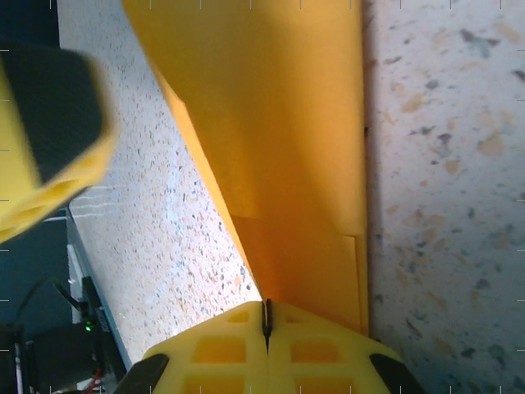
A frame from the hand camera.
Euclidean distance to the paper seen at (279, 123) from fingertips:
2.2 inches
